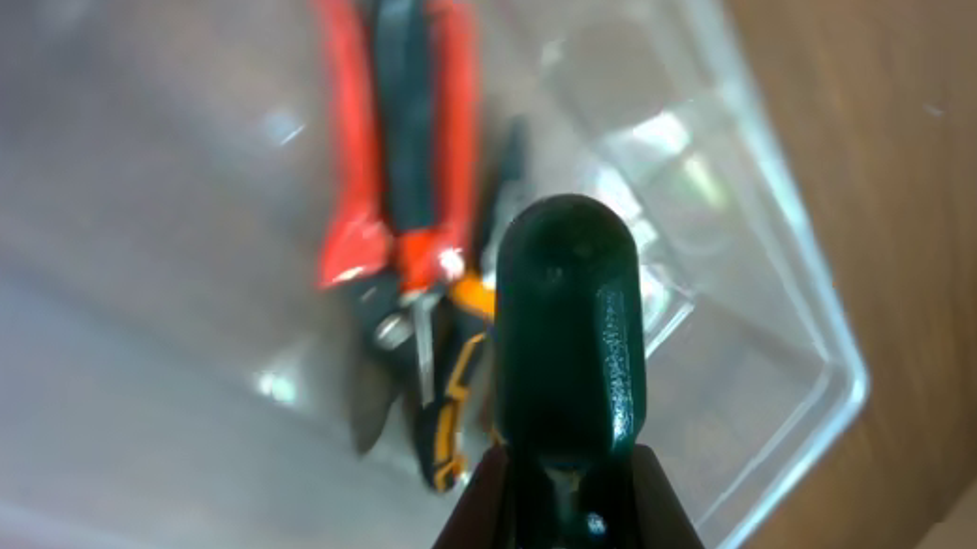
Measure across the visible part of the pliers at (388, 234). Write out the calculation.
Actual span ≈ 5.0 cm
Edge pixels: (325, 238), (473, 229)
Span in pixels = √((473 - 325)² + (238 - 229)²) = 148 px
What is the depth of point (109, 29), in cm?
16.1
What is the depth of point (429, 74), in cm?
18.7
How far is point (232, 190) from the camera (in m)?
0.192
